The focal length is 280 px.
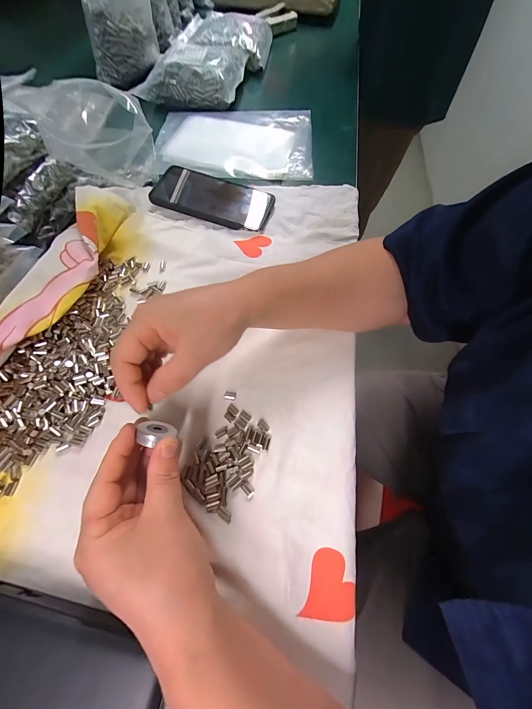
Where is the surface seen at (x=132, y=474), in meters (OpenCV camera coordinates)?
(-0.096, 0.086, 0.202)

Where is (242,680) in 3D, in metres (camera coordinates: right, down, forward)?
(-0.012, 0.172, 0.152)

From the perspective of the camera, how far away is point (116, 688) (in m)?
0.172

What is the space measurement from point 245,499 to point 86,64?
806mm

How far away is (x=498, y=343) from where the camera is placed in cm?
19.3

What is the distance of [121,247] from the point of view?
35.0 cm

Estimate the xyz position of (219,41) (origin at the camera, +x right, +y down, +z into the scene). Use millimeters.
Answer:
(-94, -628, 547)

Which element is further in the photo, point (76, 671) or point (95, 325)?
point (95, 325)

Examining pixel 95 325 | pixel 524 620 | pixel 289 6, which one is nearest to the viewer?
pixel 524 620

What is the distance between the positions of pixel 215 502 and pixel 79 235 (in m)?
0.309

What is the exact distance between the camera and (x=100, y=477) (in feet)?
0.580

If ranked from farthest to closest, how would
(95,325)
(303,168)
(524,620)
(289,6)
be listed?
(289,6)
(303,168)
(95,325)
(524,620)

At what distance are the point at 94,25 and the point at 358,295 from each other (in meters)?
0.687

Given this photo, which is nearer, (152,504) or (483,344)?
(152,504)

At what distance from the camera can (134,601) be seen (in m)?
0.154

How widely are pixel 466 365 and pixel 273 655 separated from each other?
0.778 feet

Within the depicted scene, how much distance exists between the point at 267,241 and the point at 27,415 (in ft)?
1.043

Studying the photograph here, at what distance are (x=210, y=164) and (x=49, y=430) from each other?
42.3 centimetres

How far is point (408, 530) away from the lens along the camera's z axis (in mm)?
430

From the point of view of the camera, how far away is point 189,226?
14.63 inches

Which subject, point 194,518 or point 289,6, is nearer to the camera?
point 194,518

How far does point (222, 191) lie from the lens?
1.261 feet

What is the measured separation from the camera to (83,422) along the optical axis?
25.3 centimetres
